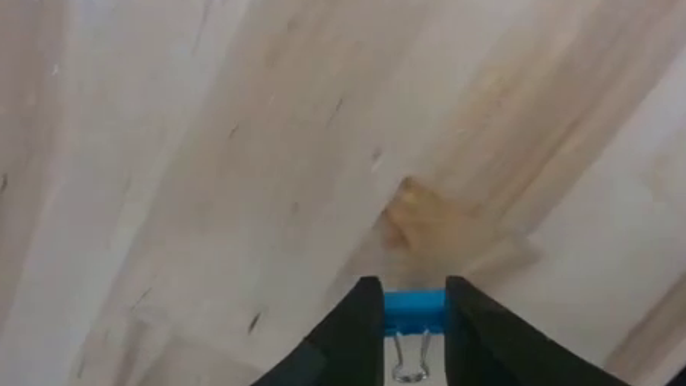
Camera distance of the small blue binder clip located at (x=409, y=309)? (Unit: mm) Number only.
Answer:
110
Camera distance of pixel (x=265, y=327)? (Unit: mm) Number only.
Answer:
125
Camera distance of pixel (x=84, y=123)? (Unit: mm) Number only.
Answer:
102
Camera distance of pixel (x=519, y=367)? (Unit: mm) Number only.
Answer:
64
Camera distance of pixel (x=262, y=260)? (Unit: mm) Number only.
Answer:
118
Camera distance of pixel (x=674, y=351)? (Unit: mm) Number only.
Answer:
139
